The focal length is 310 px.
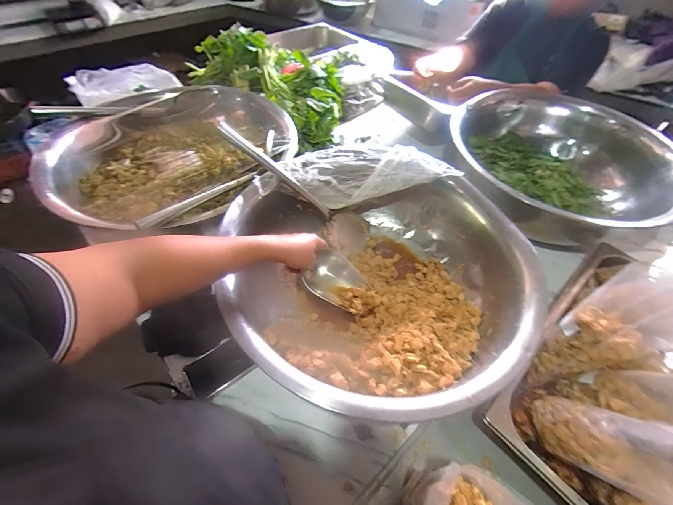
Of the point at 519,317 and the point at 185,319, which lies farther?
the point at 185,319

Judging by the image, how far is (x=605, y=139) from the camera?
79.1 cm

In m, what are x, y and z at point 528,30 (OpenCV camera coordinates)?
(0.676, -0.782, 1.087)

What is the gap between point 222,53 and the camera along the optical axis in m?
1.06

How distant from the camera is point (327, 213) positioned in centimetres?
70.4

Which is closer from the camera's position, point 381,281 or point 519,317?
point 519,317

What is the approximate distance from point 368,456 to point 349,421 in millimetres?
57

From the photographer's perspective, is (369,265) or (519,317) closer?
(519,317)

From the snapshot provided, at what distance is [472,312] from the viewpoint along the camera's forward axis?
0.60 metres

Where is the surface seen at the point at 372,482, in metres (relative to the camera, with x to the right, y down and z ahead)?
(0.055, 0.354, 0.475)

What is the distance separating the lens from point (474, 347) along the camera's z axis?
545mm

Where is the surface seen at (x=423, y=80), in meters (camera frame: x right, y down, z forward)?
(0.293, -0.586, 1.049)

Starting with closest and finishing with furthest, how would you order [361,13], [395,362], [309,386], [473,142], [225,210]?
[309,386] < [395,362] < [225,210] < [473,142] < [361,13]

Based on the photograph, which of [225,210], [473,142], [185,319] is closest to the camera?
[225,210]

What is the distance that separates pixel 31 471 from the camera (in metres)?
0.15

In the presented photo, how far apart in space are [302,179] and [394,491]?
576 millimetres

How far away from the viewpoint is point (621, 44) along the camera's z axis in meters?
1.54

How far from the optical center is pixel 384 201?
2.495 feet

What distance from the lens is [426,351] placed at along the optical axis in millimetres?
498

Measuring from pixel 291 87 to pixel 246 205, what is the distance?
24.96 inches

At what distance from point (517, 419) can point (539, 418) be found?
44 millimetres

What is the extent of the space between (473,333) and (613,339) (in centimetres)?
19.1

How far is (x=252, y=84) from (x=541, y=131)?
35.73 inches
